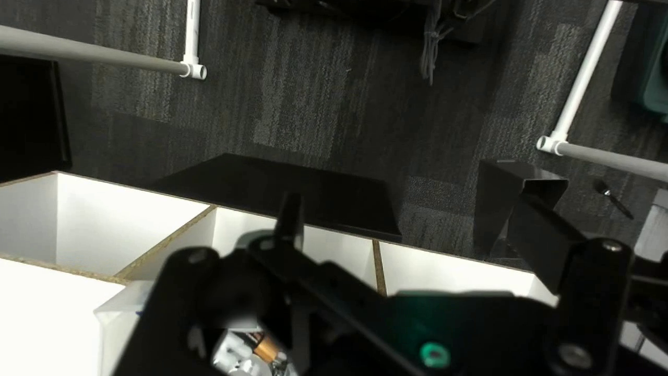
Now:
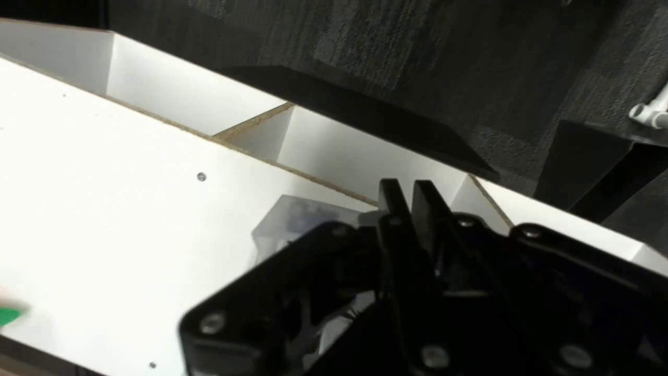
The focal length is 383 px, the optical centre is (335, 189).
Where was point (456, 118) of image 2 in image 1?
[389, 173]
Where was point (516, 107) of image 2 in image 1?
[438, 155]
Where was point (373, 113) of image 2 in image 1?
[303, 189]
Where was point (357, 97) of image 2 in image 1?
[294, 172]
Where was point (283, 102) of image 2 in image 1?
[206, 207]
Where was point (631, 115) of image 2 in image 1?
[538, 146]
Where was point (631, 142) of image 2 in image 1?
[524, 180]
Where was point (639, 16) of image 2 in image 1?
[522, 65]
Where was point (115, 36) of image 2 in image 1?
[58, 176]
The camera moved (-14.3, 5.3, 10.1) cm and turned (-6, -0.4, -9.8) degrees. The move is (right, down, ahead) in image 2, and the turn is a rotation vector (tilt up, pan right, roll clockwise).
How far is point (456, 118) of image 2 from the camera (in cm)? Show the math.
In image 1: (389, 173)
Lens distortion: small
With the camera's turn undone = (389, 173) rotated by (6, 0.4, 9.8) degrees = (398, 142)
Shift in x = 398 − 456 = -58 px
Pixels from centre = 398 − 335 = 63 px
Depth = (focal length × move right − pixels from centre × move ahead) / shift = (383 × (-14.3) − 63 × 10.1) / (-58) = (-5476.9 − 636.3) / (-58) = -6113.2 / (-58) = 105.4 cm
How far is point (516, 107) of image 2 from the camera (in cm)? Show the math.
In image 1: (438, 155)
Lens distortion: small
With the camera's turn undone = (438, 155) rotated by (6, 0.4, 9.8) degrees = (450, 133)
Shift in x = 450 − 516 = -66 px
Pixels from centre = 450 − 335 = 115 px
Depth = (focal length × move right − pixels from centre × move ahead) / shift = (383 × (-14.3) − 115 × 10.1) / (-66) = (-5476.9 − 1161.5) / (-66) = -6638.4 / (-66) = 100.6 cm
